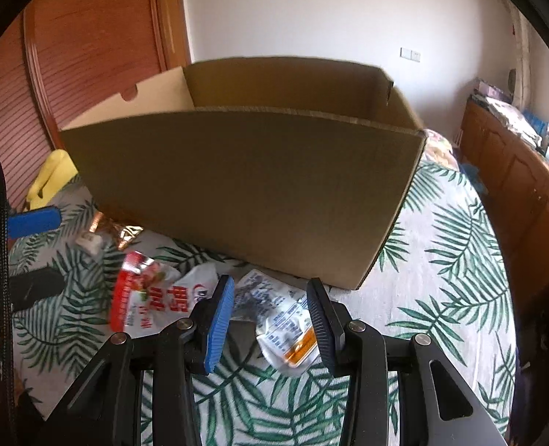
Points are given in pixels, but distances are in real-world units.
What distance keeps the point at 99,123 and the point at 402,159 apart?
17.4 centimetres

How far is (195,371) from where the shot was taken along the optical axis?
0.207ft

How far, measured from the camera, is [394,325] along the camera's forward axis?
0.133m

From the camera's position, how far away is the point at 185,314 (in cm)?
13.6

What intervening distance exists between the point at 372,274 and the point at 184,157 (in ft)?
0.510

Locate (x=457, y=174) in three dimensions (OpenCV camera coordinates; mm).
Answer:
(273, -73, 249)

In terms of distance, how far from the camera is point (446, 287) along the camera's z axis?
0.479ft

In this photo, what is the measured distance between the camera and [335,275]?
14.6cm

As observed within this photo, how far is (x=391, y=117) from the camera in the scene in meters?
0.120

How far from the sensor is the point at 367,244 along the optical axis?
0.369ft

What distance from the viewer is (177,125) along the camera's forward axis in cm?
9.3

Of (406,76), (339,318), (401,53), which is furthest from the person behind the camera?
(406,76)

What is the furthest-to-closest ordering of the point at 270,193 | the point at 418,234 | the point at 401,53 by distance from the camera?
the point at 401,53, the point at 418,234, the point at 270,193

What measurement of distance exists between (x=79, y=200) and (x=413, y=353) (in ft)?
1.332

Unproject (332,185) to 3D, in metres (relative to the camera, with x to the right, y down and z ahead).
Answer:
(0.025, -0.016, 0.093)

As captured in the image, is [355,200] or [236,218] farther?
[236,218]

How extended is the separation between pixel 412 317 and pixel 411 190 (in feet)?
0.513

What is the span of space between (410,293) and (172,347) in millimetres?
166

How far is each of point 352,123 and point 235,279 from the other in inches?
5.38

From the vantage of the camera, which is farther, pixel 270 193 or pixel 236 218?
pixel 236 218

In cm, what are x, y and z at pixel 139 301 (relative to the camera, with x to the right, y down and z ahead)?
(-10.1, 5.9, 14.1)

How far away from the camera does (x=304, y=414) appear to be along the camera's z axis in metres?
0.098

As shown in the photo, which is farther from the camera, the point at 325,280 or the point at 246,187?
the point at 325,280
